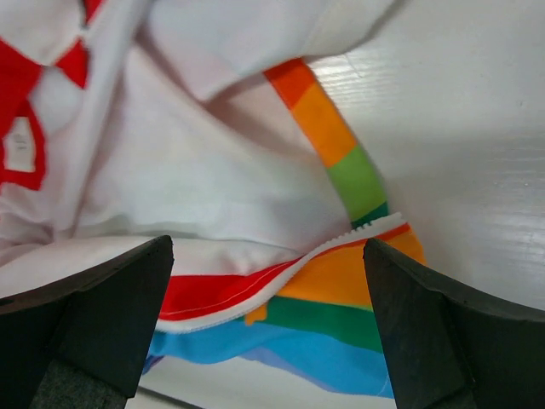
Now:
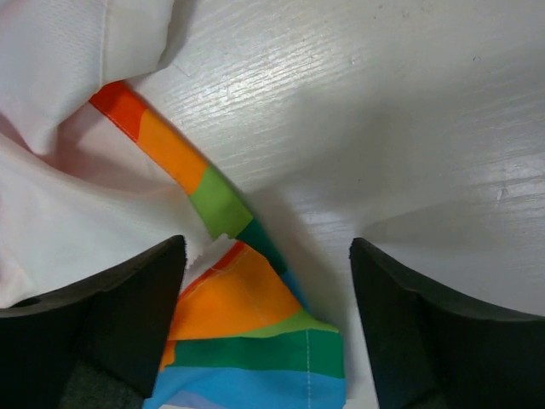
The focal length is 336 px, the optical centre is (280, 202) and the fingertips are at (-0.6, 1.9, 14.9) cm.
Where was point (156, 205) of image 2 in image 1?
[291, 168]
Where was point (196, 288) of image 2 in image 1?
[330, 253]
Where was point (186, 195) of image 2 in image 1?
[324, 166]
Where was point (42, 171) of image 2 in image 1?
[194, 113]
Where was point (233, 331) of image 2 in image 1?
[343, 300]
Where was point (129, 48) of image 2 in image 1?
[339, 31]
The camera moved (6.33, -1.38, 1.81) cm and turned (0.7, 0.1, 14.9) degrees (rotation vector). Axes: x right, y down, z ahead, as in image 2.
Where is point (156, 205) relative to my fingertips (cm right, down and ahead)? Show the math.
Match in image 1: (291, 168)
Lens distortion: small
Without the rotation = (291, 168) rotated by (-0.7, -0.1, -14.9) degrees = (282, 170)
Shift in x = 282 - 156 = 126 px
Pixels from centre = 282 - 280 = 2 px
Depth = (focal length * move right - pixels from centre * move ahead) / shift = (336 * 6.33 - 2 * 1.81) / 126 = (2126.88 - 3.62) / 126 = 2123.26 / 126 = 16.9 cm
Right of the camera = (x - centre x) * depth / focal length = (156 - 280) * 16.9 / 336 = -6.2 cm
Down from the camera = (y - centre y) * depth / focal length = (205 - 202) * 16.9 / 336 = 0.2 cm
From the fingertips = (right, down, depth) - fingertips = (-6.2, 0.2, 16.9) - (-0.6, 1.9, 14.9) = (-5.6, -1.7, 2.0) cm
If I closed now, would that point be between the fingertips? no
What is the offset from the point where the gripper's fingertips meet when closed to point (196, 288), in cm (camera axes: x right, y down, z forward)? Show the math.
Match in image 1: (330, 253)
Lens distortion: small
Without the rotation = (330, 253) rotated by (-0.7, -0.1, -14.9) degrees = (341, 243)
Shift in x = 341 - 196 = 145 px
Pixels from centre = 341 - 280 = 61 px
Depth = (focal length * move right - pixels from centre * move ahead) / shift = (336 * 6.33 - 61 * 1.81) / 145 = (2126.88 - 110.41) / 145 = 2016.47 / 145 = 13.9 cm
Right of the camera = (x - centre x) * depth / focal length = (196 - 280) * 13.9 / 336 = -3.5 cm
Down from the camera = (y - centre y) * depth / focal length = (288 - 202) * 13.9 / 336 = 3.6 cm
From the fingertips = (right, down, depth) - fingertips = (-3.5, 3.6, 13.9) - (-0.6, 1.9, 14.9) = (-2.9, 1.7, -1.0) cm
If I closed now, would that point be between the fingertips? maybe
